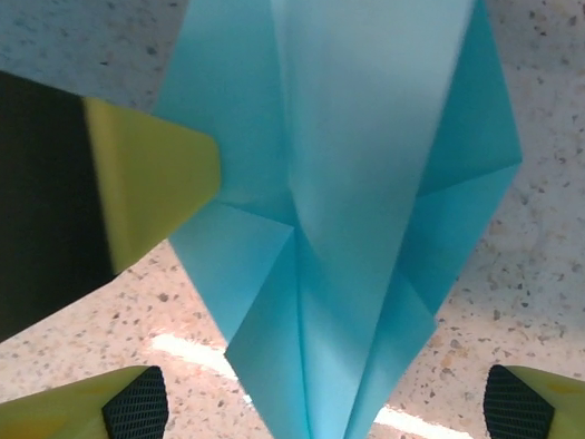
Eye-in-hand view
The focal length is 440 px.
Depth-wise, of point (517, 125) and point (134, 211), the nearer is point (134, 211).
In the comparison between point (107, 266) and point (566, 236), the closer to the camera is point (107, 266).
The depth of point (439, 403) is 5.5 inches.
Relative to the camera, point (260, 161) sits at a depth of 4.7 inches.
